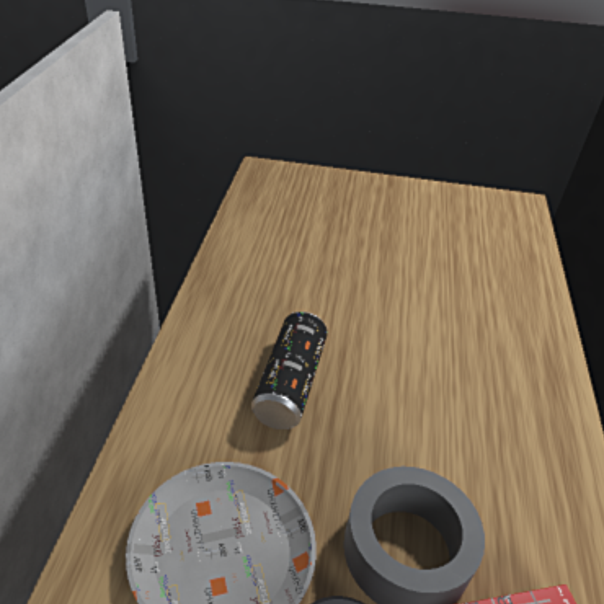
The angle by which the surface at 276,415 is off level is 90°.
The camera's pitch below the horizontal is 42°.
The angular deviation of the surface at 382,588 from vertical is 0°.
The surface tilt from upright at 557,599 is 90°.
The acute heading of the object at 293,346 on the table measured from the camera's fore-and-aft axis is 11°.
